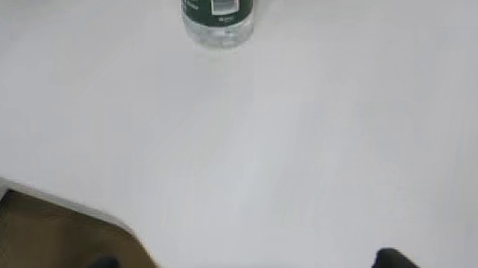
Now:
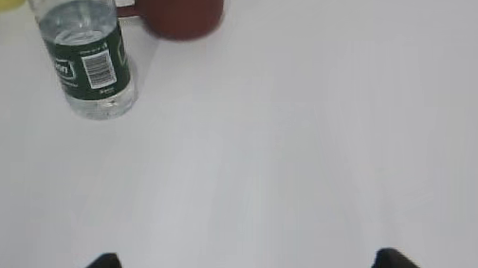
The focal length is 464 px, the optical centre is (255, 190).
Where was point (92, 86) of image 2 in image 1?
[213, 12]
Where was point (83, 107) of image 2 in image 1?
[199, 32]
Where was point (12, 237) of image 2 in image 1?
[112, 154]
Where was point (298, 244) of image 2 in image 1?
[397, 228]
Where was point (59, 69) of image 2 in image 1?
out of view
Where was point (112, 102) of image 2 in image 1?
[228, 32]
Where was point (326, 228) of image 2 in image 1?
[432, 217]
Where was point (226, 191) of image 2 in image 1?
[329, 153]
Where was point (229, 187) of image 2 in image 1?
[333, 149]
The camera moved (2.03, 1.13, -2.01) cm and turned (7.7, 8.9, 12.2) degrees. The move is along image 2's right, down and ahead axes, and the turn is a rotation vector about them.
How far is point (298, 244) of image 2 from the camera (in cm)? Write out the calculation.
In image 1: (397, 228)
Lens distortion: small
Without the rotation = (397, 228) rotated by (-7.7, -8.9, -12.2) degrees = (334, 266)
Shift in x = 334 - 298 = 36 px
Pixels from centre = 334 - 255 = 79 px
Depth = (focal length · move right - pixels from centre · move ahead) / shift = (464 · 2.03 - 79 · (-2.01)) / 36 = (941.92 - (-158.79)) / 36 = 1100.71 / 36 = 30.6 cm
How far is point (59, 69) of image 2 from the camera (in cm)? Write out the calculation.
In image 1: out of view, so can't triangulate
Estimated depth ≈ 34.1 cm
